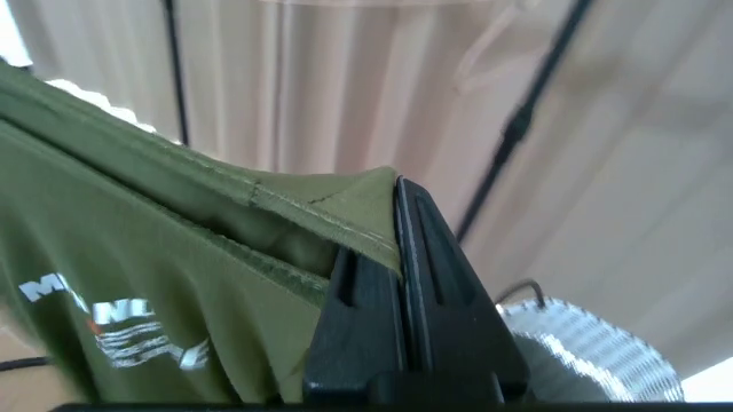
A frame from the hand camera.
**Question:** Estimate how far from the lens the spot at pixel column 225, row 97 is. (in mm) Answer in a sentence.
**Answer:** The distance between the lens and the spot at pixel column 225, row 97 is 1130 mm.

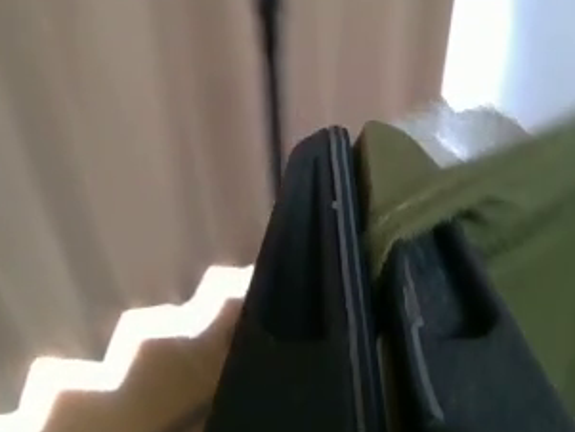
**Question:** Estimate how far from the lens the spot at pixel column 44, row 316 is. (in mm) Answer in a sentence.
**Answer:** The distance between the lens and the spot at pixel column 44, row 316 is 1120 mm.

